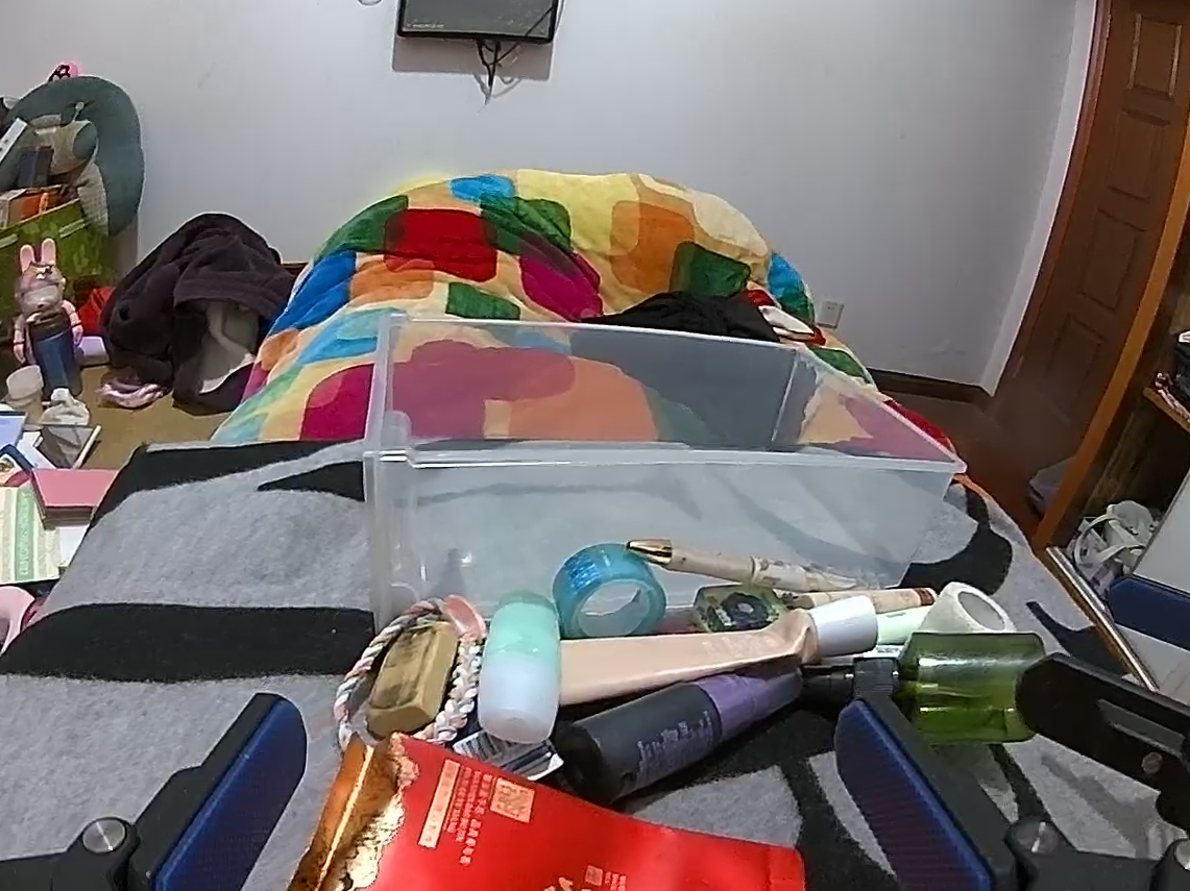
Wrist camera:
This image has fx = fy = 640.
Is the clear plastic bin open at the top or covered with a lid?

It is open at the top, with no lid on it.

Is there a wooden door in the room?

Yes, there is a brown wooden door on the right side.

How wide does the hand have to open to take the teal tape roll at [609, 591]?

3.9 cm.

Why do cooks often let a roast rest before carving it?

To keep the juices in

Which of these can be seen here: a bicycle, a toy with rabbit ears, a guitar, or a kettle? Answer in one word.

Toy

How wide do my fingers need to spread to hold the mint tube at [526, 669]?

2.4 cm.

